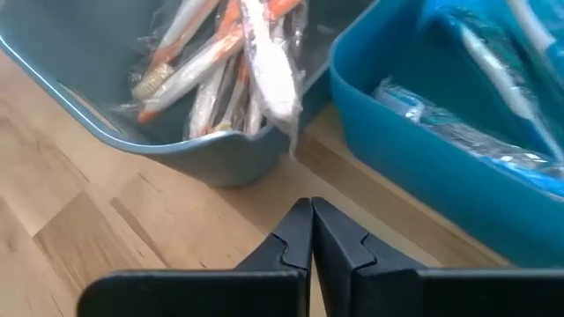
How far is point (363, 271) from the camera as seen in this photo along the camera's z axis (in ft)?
0.186

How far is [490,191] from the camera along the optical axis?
0.332ft

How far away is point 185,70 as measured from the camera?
15.1cm

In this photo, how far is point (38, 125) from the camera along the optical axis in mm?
205

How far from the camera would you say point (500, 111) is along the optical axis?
154 mm

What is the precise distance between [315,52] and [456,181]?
12.7 cm

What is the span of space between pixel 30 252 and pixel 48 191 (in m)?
0.037

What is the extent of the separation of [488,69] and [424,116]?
4.9 centimetres

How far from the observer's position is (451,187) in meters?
0.114

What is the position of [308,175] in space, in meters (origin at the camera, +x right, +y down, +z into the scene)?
(0.012, 0.010, 0.162)

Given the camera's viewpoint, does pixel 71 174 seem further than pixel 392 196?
Yes

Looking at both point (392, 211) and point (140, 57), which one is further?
point (140, 57)

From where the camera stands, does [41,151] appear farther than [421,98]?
Yes

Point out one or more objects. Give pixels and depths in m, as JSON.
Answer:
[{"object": "blue bin", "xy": [423, 132], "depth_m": 0.100}, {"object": "grey bin", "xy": [159, 123], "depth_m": 0.169}]

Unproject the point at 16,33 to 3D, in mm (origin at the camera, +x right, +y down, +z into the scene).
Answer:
(-124, -57, 130)

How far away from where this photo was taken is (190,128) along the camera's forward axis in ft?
0.524

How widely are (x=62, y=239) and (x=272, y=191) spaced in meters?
0.127

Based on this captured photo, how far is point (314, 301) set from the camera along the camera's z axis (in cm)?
13.6
